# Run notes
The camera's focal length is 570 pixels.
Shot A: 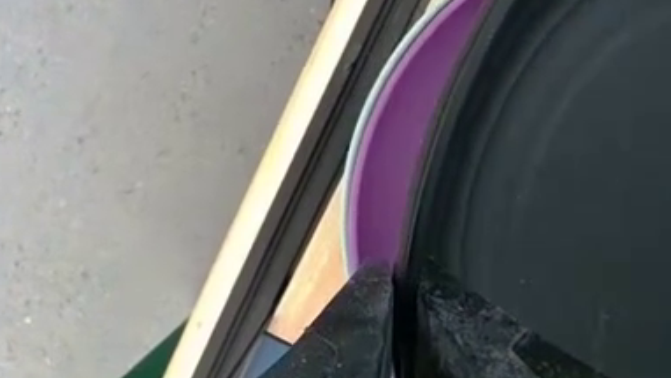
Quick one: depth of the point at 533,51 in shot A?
About 11.7 centimeters
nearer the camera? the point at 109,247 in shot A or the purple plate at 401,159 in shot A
The purple plate at 401,159 in shot A
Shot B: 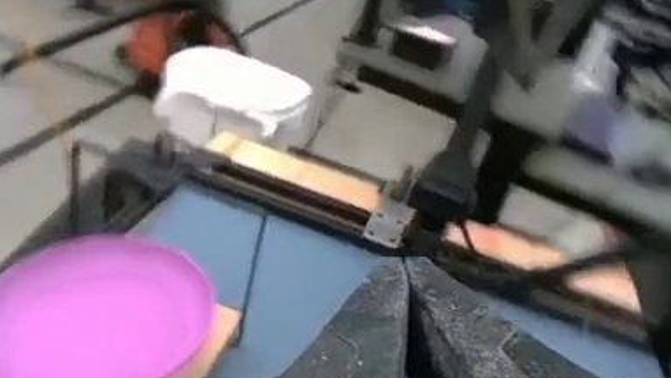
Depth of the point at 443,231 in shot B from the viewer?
About 82.8 centimeters
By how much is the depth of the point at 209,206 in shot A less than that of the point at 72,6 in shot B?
227.8 centimeters
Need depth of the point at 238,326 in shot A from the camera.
About 25.0 centimeters
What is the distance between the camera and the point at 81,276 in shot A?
About 119.2 centimeters
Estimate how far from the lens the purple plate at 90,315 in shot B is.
About 52.8 centimeters
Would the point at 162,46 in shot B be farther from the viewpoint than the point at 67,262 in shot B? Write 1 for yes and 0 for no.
1
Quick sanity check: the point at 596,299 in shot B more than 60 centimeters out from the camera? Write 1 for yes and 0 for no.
1
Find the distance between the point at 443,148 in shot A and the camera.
About 10.3 centimeters
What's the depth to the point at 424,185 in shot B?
About 77.9 centimeters
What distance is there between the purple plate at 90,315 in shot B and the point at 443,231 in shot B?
About 49.0 centimeters
